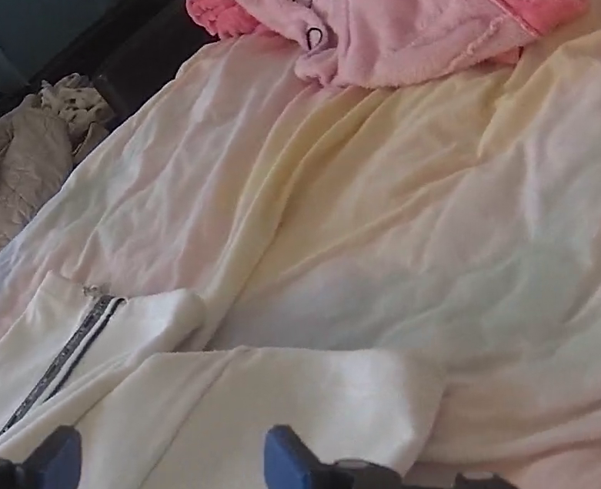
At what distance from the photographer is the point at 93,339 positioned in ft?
1.451

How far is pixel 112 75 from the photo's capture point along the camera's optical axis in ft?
3.517

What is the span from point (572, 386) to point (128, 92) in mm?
1042

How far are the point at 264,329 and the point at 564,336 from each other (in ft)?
0.628

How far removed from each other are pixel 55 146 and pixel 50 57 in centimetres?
62.8

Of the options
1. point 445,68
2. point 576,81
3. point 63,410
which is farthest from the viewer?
point 445,68

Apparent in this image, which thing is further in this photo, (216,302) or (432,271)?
(216,302)

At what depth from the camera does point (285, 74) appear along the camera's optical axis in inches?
24.77

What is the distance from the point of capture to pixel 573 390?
24.4 centimetres

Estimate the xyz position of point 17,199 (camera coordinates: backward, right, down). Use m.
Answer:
(-1.102, -0.587, -0.106)

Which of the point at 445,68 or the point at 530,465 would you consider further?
the point at 445,68

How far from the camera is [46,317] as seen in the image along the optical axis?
19.76 inches

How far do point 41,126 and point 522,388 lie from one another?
1.196 metres

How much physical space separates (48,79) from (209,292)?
4.776 ft

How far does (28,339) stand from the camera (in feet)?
1.596

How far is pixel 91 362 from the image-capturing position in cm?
42.5

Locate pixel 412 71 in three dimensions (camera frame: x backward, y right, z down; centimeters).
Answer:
(-47.5, 10.0, -14.8)

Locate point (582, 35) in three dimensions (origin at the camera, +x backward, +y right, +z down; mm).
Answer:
(-399, 232, -167)

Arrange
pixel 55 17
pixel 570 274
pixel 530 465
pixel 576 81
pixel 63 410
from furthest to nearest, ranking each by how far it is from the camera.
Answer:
pixel 55 17, pixel 576 81, pixel 63 410, pixel 570 274, pixel 530 465

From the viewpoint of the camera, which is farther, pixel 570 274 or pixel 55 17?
pixel 55 17

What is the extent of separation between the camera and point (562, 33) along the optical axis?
0.413 m

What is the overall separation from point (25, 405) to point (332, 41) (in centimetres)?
47.9

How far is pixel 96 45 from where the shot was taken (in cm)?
166.3
